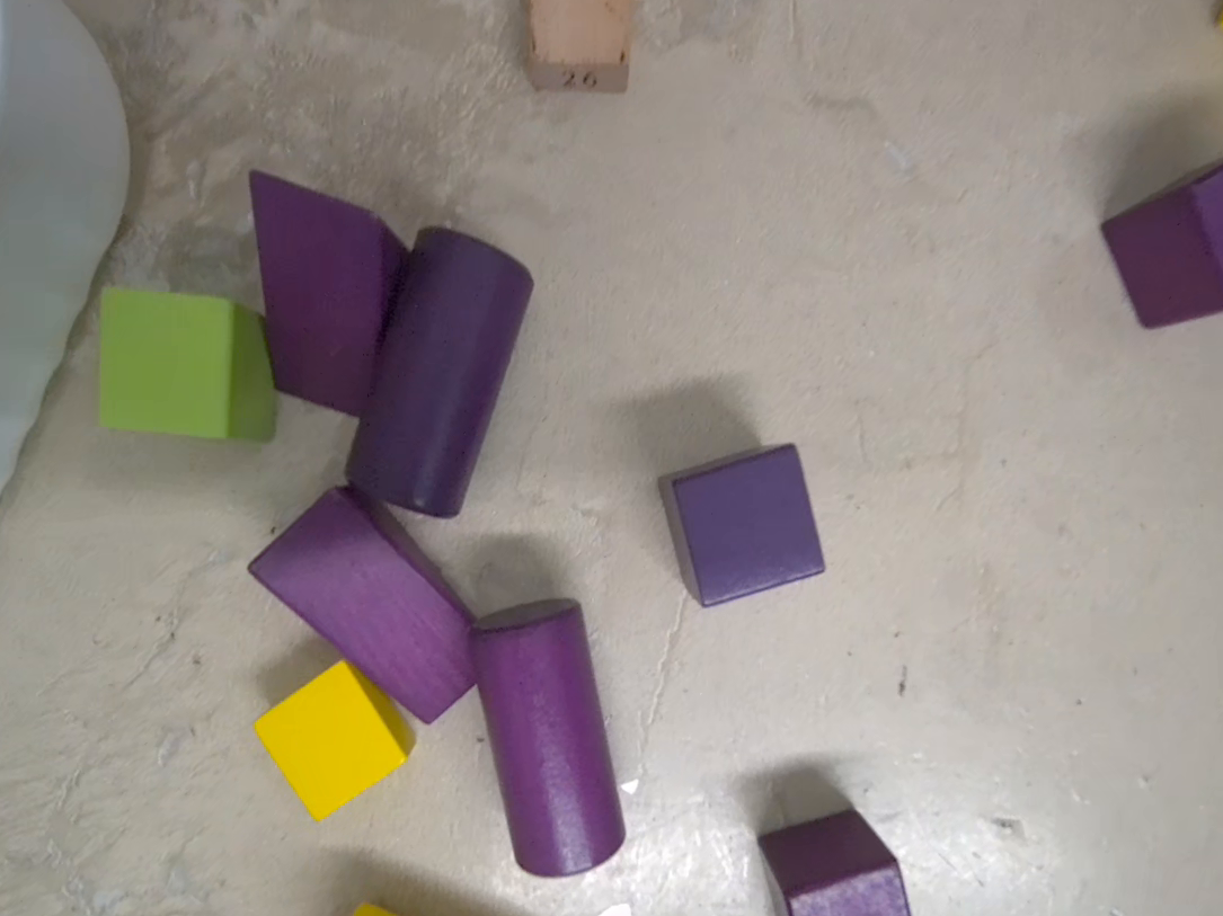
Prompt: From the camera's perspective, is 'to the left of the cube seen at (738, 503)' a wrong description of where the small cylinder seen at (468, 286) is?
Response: no

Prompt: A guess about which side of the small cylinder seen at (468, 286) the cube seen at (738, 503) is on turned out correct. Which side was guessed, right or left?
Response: right

